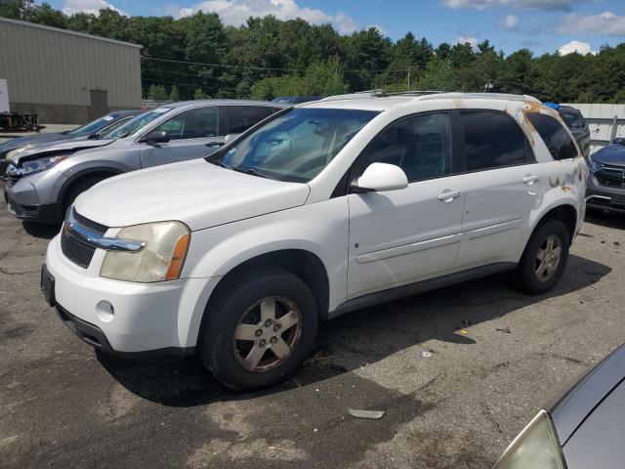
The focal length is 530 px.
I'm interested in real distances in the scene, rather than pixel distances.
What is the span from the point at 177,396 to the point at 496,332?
2.57 metres

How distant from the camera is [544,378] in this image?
11.8 feet

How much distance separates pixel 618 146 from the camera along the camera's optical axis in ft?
30.5

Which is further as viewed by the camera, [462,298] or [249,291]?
[462,298]

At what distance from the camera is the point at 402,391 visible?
3.37 metres

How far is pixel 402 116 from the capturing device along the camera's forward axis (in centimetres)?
391

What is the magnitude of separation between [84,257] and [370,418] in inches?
74.8

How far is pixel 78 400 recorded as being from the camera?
10.4ft

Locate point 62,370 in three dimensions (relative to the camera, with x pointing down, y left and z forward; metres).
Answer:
(0.89, 1.65, 3.49)

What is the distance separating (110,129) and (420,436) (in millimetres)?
7111

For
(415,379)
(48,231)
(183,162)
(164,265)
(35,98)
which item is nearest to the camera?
(164,265)

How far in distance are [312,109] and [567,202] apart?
255cm

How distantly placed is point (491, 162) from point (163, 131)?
4.55m

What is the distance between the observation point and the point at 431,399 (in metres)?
3.29

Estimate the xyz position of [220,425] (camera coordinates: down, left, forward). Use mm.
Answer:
(1065, 515, 2965)

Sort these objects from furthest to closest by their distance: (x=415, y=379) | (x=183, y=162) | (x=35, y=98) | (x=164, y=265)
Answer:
(x=35, y=98)
(x=183, y=162)
(x=415, y=379)
(x=164, y=265)

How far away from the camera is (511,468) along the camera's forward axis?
1.60m

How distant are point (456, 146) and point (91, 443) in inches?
128

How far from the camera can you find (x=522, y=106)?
4.82 meters

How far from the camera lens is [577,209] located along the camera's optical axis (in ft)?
16.9

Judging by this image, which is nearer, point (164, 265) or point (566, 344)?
point (164, 265)

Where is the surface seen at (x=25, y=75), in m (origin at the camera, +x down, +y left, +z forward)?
(-10.35, 18.70, 34.69)
